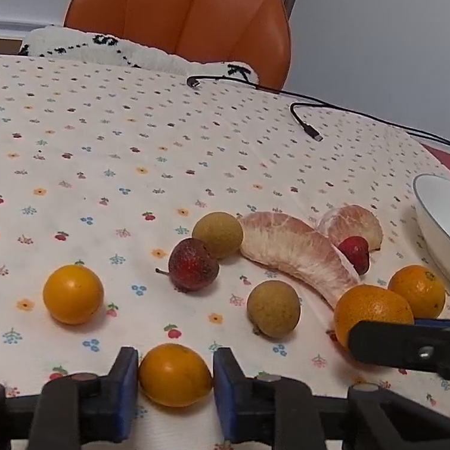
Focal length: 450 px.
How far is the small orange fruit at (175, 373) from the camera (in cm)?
17.3
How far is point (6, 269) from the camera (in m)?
0.20
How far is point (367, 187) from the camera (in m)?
0.41
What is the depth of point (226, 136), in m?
0.40
